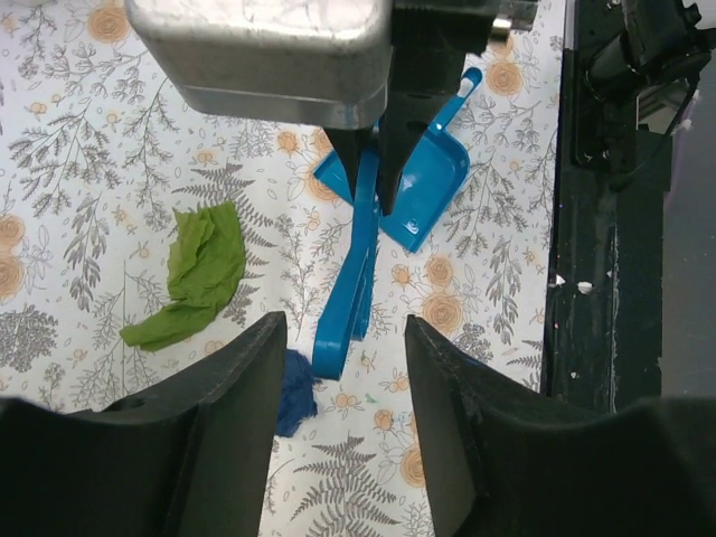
Guess how far the navy scrap at (292, 393) is from the lens. Report lengths in centimetres. Tell me briefly. About 40.6 cm.
Please give distance of the navy scrap at (292, 393) from the spot at pixel (40, 350). Report lengths in centimetres. Tell me briefly. Approximately 23.1 cm.
What's the range from the camera to the spot at pixel (38, 303), in centimetres? Tell me briefly. Estimated at 39.6 cm.
Guess how far the spot at pixel (40, 350) is from the lens. Report lengths in centimetres. Answer in a sentence. That's 39.2 cm.
camera to the green scrap at (196, 274) distance pls
Report lengths in centimetres. Answer in a sentence. The green scrap at (196, 274) sits about 40.1 cm away.
From the camera, how far is the spot at pixel (505, 151), in centimetres? Tell me briefly. Somewhere near 45.7 cm.
dist the spot at pixel (505, 151) to the green scrap at (196, 274), in centimetres? Answer in a sentence. It comes to 33.4 cm.
For this image, determine the depth of the spot at pixel (668, 138). Report lengths in centimetres. Tell me briefly. Roughly 47.9 cm from the viewpoint.
